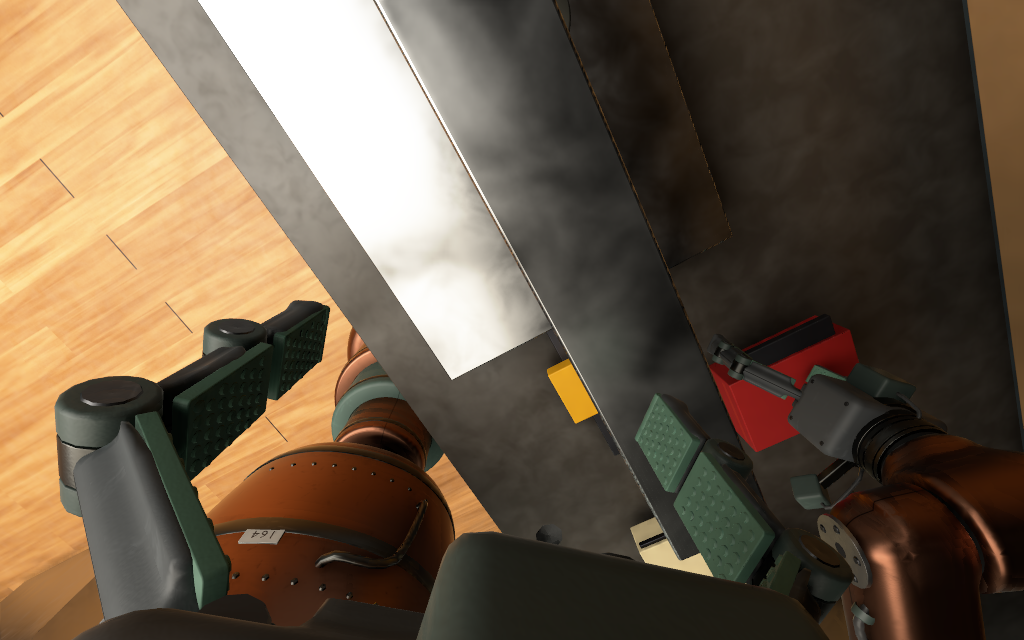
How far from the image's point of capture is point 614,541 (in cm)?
72.3

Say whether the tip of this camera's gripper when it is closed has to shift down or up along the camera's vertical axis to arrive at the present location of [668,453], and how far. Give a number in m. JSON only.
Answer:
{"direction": "down", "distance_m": 0.027}

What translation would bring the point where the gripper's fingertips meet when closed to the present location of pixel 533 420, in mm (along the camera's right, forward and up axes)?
(42, 466, -135)

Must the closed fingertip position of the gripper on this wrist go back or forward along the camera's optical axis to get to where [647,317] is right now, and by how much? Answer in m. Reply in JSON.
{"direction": "forward", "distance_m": 0.021}

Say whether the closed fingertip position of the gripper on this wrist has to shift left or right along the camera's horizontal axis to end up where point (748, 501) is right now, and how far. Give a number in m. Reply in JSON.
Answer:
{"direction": "right", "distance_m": 0.076}

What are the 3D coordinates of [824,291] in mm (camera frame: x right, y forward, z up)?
(450, 582, 41)

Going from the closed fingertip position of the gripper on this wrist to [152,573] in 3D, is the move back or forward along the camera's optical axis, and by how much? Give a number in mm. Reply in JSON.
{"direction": "back", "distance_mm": 110}

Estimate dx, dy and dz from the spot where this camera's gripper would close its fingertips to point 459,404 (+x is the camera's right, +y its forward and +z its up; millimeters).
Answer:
(-73, 453, -107)

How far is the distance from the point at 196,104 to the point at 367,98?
227mm

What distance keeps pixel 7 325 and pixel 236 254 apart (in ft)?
3.04

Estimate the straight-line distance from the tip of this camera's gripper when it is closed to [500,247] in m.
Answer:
0.34

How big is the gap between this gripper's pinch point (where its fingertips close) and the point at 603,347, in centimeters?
5.9

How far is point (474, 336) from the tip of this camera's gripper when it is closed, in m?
0.35

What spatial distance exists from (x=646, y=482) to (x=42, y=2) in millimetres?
2024

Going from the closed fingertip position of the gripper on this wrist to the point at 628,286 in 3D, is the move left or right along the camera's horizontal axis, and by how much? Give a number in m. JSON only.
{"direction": "right", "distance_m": 0.062}

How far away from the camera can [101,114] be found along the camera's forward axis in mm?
1287

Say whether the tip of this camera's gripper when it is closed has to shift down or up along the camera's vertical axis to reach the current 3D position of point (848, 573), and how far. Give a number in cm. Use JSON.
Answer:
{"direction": "down", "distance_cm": 3.8}

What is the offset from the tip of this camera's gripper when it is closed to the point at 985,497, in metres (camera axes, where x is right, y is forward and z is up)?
(0.307, 0.085, -0.088)

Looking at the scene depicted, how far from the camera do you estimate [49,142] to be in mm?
1309

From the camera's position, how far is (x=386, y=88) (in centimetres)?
42.9
